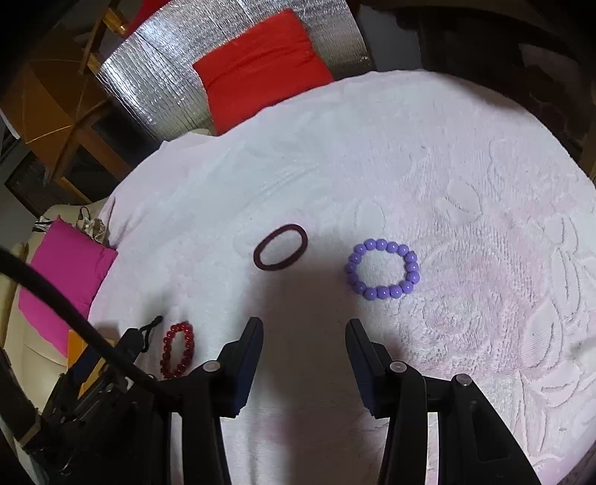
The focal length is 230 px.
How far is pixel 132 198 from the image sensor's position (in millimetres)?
527

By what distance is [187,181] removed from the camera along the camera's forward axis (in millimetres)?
448

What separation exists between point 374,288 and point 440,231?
7.7cm

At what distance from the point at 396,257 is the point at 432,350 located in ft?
0.257

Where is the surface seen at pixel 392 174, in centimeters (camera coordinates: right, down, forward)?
(9.4, -9.2, 21.2)

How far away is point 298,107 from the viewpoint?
1.319ft

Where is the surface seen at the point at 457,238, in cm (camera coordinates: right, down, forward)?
(12.8, -2.0, 15.6)

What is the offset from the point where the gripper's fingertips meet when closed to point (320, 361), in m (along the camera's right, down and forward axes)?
(0.013, 0.035, 0.026)

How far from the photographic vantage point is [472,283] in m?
0.135

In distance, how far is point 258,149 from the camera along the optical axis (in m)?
0.355

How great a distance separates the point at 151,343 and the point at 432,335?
0.319 m

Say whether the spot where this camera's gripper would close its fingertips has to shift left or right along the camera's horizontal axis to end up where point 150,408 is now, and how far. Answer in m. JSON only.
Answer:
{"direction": "left", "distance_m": 0.047}

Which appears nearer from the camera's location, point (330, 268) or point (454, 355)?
point (454, 355)

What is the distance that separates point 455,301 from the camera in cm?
13.6

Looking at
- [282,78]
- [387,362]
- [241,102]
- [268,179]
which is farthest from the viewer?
[241,102]

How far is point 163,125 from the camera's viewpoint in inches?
29.96

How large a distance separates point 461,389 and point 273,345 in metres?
0.144

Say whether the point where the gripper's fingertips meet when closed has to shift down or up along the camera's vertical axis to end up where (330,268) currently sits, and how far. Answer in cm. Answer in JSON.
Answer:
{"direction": "up", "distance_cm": 3.1}

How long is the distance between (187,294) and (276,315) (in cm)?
13.3

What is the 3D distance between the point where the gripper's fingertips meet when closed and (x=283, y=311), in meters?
0.059

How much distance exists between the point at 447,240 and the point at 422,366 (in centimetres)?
10.1

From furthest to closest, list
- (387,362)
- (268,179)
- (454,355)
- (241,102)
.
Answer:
1. (241,102)
2. (268,179)
3. (454,355)
4. (387,362)

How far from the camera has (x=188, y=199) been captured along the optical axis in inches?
14.97

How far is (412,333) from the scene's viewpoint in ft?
0.455

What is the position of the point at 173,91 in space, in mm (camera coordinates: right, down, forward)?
(-531, -706, 635)

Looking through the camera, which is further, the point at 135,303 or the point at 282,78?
the point at 282,78

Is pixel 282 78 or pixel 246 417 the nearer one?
pixel 246 417
